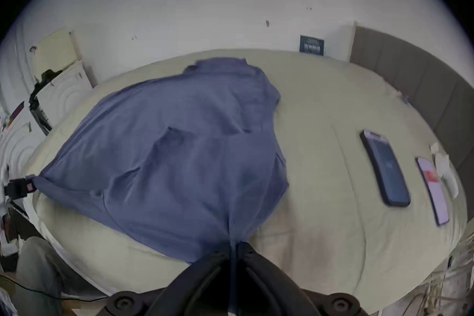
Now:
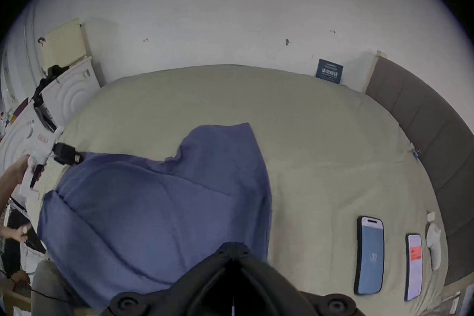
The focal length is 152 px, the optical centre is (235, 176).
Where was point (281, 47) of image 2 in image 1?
[263, 29]
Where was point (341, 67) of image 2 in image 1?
[322, 41]
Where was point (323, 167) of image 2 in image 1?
[313, 96]
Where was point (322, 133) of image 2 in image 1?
[308, 78]
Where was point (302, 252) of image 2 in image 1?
[310, 153]
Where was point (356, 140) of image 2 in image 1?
[341, 84]
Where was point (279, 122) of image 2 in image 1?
[266, 73]
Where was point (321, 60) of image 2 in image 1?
[302, 37]
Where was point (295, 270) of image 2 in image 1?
[308, 171]
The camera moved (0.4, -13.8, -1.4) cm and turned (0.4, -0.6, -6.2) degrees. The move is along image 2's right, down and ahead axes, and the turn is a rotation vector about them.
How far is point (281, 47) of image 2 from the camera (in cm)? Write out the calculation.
Same point in image 1: (263, 29)
Lens distortion: too large to triangulate
Depth by eye ≈ 68.4 cm
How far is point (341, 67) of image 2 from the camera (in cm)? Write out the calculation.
Same point in image 1: (322, 41)
Lens distortion: too large to triangulate
Depth by eye ≈ 66.3 cm
